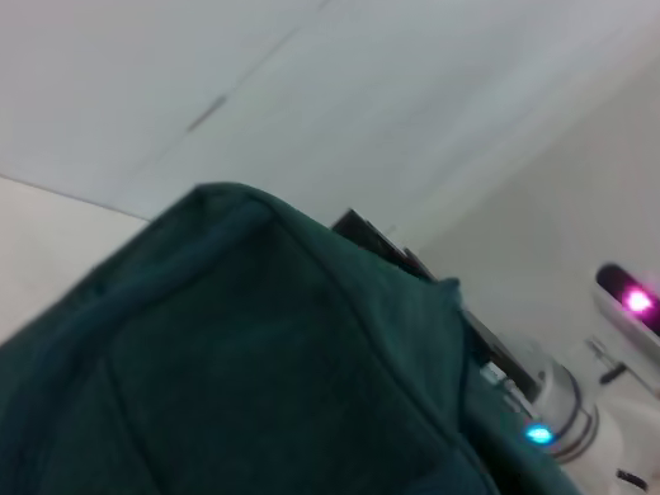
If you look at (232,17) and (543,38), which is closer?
(232,17)

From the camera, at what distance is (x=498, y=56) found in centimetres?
95.5

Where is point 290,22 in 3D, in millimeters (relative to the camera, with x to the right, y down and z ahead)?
(-31, -177, 608)

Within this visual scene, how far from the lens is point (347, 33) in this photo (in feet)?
2.224

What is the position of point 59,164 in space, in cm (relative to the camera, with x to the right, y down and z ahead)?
(-20.2, -6.2, 57.6)

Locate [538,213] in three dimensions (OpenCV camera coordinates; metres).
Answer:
(0.416, -0.067, 1.559)

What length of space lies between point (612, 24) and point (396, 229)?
45.4 centimetres

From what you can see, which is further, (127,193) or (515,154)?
(515,154)

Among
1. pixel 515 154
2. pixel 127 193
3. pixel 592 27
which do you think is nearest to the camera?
pixel 127 193

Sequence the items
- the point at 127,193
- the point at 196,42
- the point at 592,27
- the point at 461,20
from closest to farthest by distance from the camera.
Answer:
the point at 196,42 < the point at 127,193 < the point at 461,20 < the point at 592,27

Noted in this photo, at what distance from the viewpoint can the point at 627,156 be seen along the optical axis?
5.037ft

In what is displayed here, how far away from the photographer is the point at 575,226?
1541mm

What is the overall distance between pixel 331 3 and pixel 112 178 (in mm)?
229

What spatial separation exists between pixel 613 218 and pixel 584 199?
65mm

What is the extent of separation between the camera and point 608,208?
153.2 centimetres

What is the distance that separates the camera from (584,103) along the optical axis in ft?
4.797

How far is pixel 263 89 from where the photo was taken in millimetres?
667

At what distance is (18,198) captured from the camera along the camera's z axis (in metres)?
0.549

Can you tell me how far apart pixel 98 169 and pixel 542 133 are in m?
1.029

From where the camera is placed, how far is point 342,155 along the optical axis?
2.950ft

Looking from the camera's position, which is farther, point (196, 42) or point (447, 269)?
point (447, 269)

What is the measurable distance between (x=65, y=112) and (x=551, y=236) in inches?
47.00

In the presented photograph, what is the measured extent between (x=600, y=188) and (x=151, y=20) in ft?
3.995
